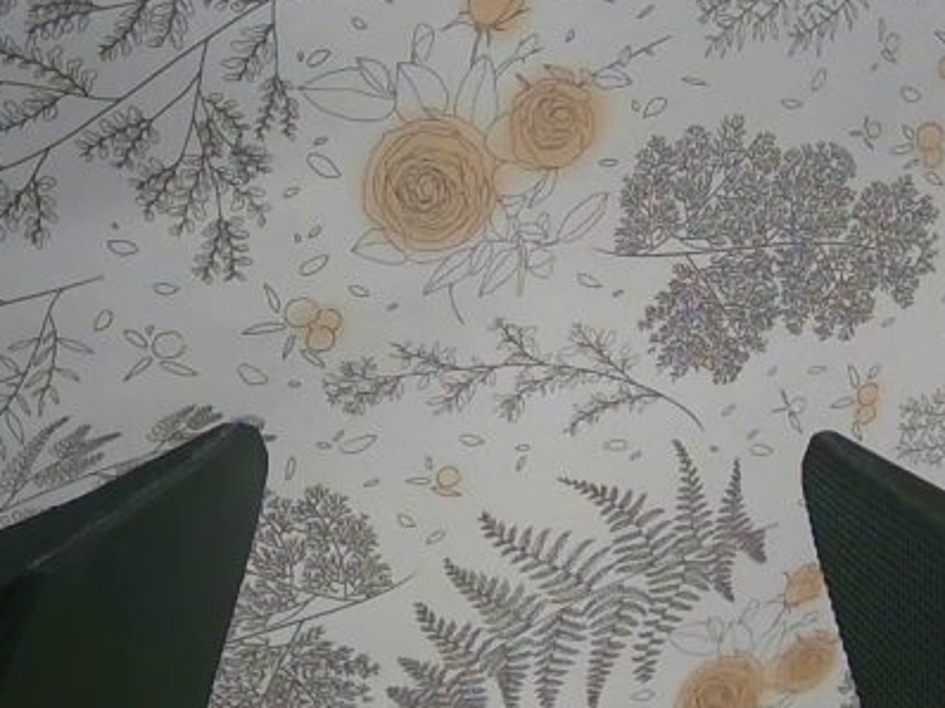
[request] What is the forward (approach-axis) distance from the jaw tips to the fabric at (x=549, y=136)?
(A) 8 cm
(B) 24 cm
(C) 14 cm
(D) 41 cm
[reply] (C)
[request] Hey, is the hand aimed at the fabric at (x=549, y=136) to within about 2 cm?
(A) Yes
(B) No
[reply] (B)
